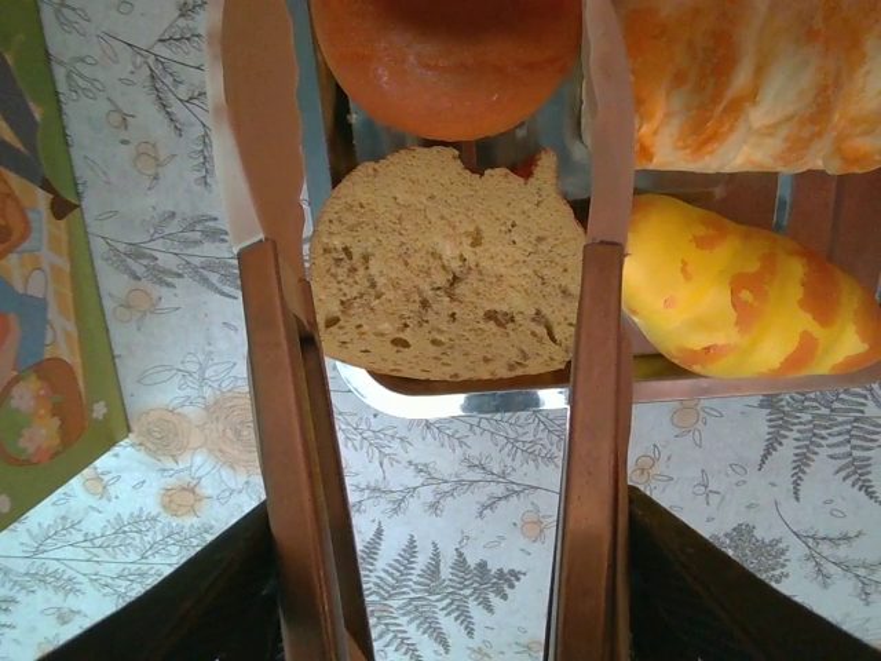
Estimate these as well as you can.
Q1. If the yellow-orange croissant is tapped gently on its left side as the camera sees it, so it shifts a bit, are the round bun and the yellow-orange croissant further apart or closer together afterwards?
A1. further apart

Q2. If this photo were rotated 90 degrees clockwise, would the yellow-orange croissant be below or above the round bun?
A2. below

